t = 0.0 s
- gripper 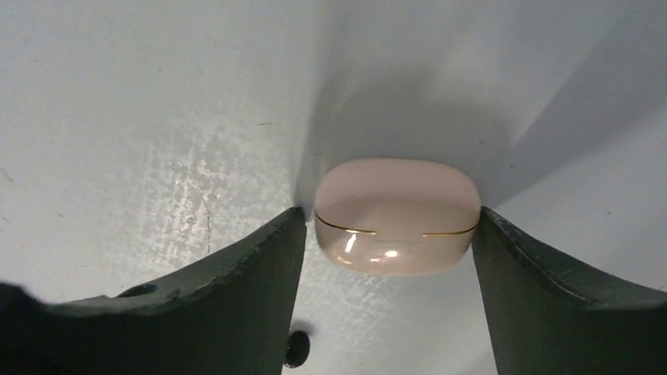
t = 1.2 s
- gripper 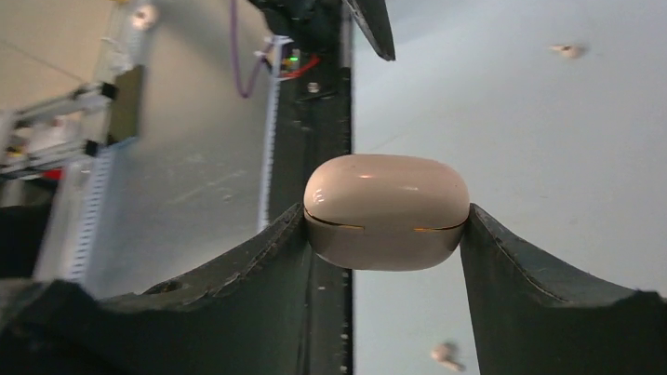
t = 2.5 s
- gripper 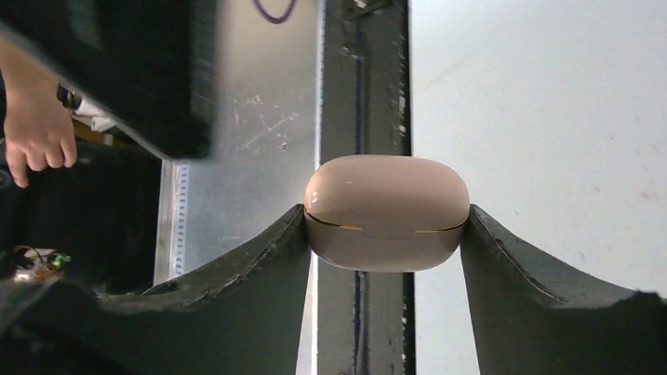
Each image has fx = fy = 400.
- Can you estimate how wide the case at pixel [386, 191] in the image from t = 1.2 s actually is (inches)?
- 2.1 inches.
